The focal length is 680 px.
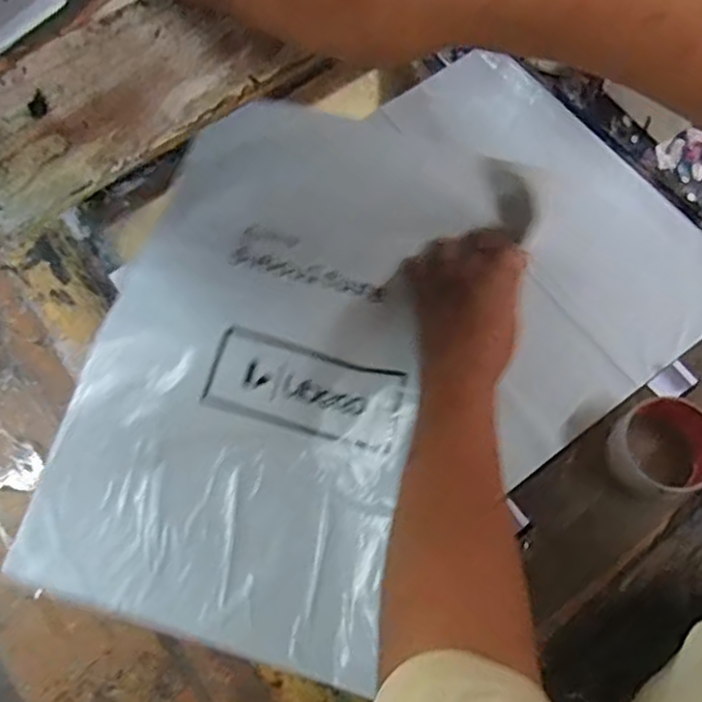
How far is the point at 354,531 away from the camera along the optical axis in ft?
1.89

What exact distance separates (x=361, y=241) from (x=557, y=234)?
19.6 cm

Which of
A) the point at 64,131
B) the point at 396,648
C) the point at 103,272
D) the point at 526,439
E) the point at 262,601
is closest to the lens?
the point at 64,131

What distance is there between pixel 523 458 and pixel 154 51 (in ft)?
1.63

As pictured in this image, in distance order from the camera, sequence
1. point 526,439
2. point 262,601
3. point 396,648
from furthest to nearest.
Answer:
point 526,439, point 262,601, point 396,648

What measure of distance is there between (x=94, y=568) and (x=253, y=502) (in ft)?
0.47

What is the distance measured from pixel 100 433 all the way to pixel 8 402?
100 mm

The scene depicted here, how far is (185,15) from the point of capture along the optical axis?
206 mm

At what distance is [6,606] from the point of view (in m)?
0.56

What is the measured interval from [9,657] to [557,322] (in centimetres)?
56.5

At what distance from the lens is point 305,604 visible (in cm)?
55.9

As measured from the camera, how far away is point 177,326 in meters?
0.62

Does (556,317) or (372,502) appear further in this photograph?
(556,317)

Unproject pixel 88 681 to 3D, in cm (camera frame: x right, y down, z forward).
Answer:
(-21.3, 26.7, 54.2)

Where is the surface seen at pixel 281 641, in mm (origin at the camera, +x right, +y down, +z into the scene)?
(-56, 237, 547)

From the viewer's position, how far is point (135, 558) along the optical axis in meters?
0.57

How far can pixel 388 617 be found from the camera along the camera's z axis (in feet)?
1.15

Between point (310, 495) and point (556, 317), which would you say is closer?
point (310, 495)

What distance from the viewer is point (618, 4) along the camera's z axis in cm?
19.5

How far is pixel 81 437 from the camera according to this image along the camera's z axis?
61.1 centimetres

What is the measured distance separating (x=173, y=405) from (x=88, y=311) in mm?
147

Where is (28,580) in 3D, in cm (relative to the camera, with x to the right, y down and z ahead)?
(-27.4, 19.5, 57.0)

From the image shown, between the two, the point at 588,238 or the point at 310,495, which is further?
the point at 588,238
